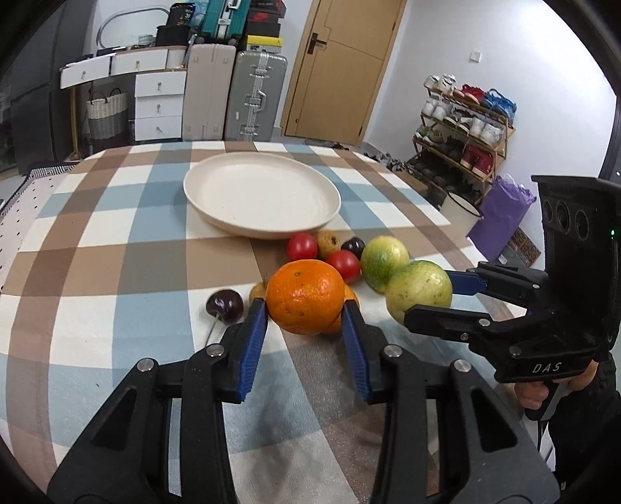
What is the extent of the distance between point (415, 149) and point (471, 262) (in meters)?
1.895

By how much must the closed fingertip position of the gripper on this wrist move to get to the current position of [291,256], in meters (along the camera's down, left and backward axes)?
(-0.022, 0.013, -0.117)

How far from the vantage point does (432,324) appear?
11.9cm

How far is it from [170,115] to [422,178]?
203.0 centimetres

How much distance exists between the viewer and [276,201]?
34.6cm

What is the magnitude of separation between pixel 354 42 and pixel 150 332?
9.039 ft

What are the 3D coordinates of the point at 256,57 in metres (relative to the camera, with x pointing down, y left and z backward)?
(-1.263, 0.324, -1.235)

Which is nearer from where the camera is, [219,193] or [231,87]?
[219,193]

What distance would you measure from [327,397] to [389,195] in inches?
16.77

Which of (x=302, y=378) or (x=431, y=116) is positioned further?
(x=431, y=116)

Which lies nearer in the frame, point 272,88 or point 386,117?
point 272,88

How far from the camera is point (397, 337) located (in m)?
0.204

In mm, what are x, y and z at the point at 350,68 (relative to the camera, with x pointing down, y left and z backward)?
(-1834, -489, -1981)

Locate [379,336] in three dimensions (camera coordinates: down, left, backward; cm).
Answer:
(3.7, -3.0, -8.6)

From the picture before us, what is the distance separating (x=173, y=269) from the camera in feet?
0.695

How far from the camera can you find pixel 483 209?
4.158 feet

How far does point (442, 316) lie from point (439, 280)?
1.36 inches

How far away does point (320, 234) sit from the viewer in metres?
0.268

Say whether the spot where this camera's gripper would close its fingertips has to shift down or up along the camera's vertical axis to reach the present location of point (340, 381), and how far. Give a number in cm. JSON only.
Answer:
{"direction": "down", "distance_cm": 7.5}

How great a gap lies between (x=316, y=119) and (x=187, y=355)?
260.6cm

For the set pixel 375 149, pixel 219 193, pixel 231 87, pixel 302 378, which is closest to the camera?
pixel 302 378

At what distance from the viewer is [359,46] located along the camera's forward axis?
180.3 centimetres

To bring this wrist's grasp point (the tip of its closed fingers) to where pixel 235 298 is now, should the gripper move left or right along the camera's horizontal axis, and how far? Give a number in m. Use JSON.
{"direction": "left", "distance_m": 0.055}

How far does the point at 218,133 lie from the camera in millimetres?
1597

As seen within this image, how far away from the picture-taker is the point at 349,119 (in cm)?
242.7

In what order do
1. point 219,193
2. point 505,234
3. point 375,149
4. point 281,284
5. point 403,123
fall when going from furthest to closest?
point 375,149 > point 403,123 > point 505,234 > point 219,193 > point 281,284

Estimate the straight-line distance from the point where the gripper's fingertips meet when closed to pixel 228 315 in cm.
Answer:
7.7
